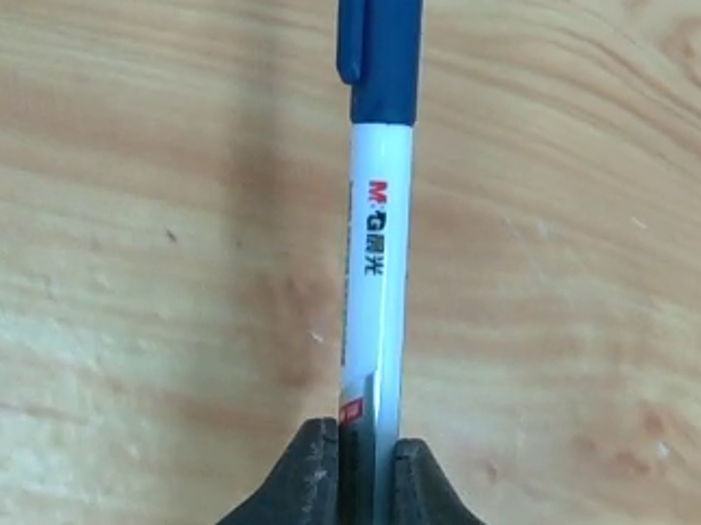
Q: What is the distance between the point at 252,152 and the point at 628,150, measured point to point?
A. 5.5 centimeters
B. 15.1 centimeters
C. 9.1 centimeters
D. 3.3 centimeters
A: C. 9.1 centimeters
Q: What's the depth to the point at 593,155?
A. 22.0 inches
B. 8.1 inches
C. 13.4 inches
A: B. 8.1 inches
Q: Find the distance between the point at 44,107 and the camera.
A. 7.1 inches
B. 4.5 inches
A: A. 7.1 inches
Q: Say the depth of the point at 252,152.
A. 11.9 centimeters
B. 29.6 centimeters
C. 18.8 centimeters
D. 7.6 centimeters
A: C. 18.8 centimeters
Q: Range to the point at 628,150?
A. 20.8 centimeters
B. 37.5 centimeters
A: A. 20.8 centimeters
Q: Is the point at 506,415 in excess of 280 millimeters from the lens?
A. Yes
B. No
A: B. No
